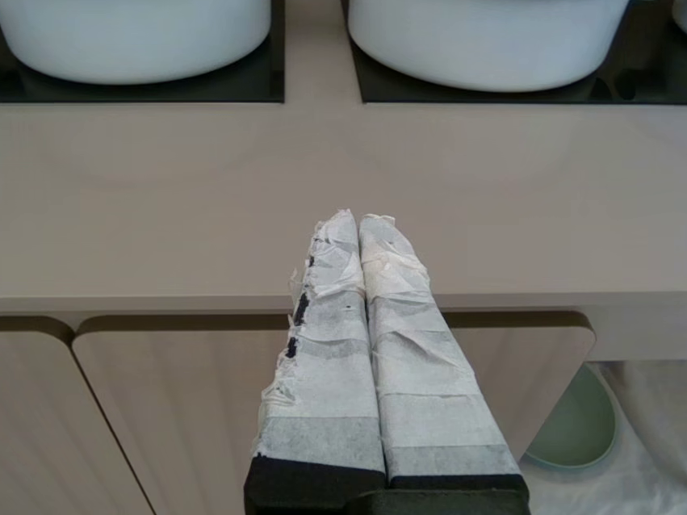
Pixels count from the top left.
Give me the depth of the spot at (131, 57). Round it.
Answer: 0.53 meters
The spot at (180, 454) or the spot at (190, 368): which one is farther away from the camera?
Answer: the spot at (180, 454)
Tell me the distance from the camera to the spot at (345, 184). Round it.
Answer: 0.46 meters
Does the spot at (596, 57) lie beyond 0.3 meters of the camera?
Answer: yes
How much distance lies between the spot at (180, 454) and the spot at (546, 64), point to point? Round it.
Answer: 0.55 meters
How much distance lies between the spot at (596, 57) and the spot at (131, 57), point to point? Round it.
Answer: 0.50 meters
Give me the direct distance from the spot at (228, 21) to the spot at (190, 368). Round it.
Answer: 0.38 meters
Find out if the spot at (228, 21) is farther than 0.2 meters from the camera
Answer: yes
